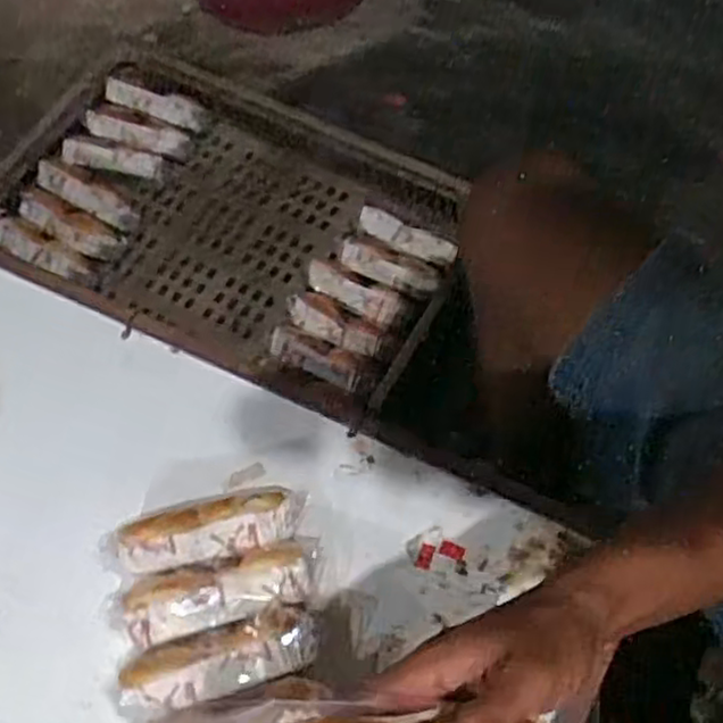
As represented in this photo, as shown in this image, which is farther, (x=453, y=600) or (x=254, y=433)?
(x=254, y=433)

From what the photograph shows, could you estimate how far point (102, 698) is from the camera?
601mm

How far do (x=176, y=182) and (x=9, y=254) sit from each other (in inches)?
8.82

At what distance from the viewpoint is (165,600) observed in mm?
583

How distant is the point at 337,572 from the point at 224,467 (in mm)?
130

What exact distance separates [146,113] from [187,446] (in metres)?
0.637

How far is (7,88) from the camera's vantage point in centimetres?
118.8

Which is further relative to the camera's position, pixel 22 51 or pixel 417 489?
pixel 22 51

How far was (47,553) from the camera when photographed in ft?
2.139

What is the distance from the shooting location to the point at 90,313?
0.756 meters

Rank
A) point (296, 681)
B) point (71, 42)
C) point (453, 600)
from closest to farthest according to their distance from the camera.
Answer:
1. point (296, 681)
2. point (453, 600)
3. point (71, 42)

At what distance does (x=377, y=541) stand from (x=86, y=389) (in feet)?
0.925

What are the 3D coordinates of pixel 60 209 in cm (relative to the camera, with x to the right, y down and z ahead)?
(-37.9, -18.9, 108.4)

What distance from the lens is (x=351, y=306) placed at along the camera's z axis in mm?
994

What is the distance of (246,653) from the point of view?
0.560 m

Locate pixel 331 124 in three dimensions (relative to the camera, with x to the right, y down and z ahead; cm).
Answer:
(-3.6, -29.6, 105.7)

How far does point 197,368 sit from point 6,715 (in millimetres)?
307

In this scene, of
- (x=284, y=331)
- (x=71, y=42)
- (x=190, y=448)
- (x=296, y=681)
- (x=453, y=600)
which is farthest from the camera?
(x=71, y=42)

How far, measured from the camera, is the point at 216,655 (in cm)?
56.2

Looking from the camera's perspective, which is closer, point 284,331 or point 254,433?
point 254,433

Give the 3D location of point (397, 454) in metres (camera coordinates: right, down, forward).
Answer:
(0.031, 0.079, 0.684)

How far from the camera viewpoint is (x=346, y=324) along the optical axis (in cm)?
97.5

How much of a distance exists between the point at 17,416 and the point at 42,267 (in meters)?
0.382
